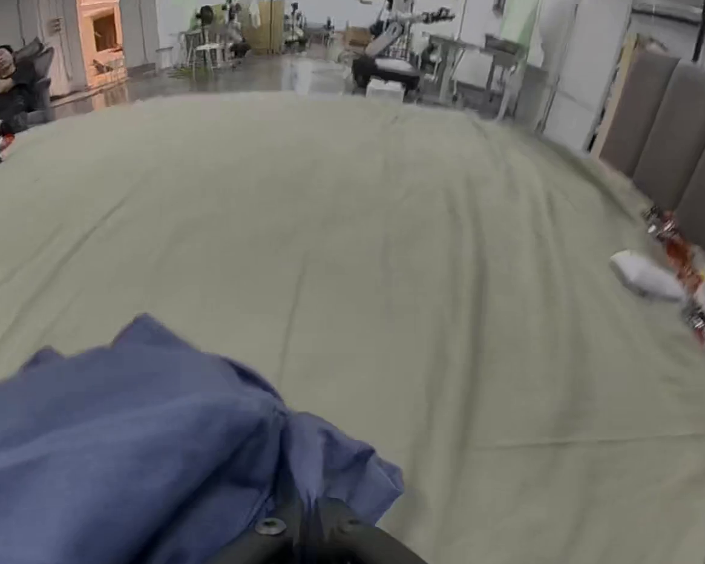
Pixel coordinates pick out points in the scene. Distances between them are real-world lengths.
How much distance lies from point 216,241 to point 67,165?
37.4cm

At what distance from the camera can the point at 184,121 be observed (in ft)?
1.648

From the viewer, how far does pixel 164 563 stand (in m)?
0.071

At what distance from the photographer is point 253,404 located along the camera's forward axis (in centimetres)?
10.6

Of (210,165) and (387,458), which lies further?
(210,165)

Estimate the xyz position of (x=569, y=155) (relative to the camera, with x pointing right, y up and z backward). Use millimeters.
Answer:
(418, 262, -570)

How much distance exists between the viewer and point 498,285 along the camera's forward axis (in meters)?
0.239

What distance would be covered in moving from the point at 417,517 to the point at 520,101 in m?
4.180

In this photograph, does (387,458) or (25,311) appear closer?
(387,458)

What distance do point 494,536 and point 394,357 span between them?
10.3 centimetres

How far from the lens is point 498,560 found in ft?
0.344

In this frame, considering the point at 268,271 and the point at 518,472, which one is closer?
the point at 518,472

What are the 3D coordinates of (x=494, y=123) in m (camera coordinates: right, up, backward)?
(0.312, 0.360, -0.686)

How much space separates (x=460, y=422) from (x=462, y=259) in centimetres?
13.7

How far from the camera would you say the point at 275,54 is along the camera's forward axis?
209.45 inches

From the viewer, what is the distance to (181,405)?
9.6 cm

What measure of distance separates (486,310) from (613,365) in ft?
0.355

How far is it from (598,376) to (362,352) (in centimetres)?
16.3

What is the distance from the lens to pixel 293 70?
419.0 centimetres

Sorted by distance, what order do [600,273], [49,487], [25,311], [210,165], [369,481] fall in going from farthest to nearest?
[210,165], [600,273], [25,311], [369,481], [49,487]

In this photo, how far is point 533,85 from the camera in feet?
9.497

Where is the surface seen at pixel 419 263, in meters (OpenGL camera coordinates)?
(0.047, 0.014, -0.245)

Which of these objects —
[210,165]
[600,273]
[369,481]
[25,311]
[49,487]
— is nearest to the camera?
[49,487]
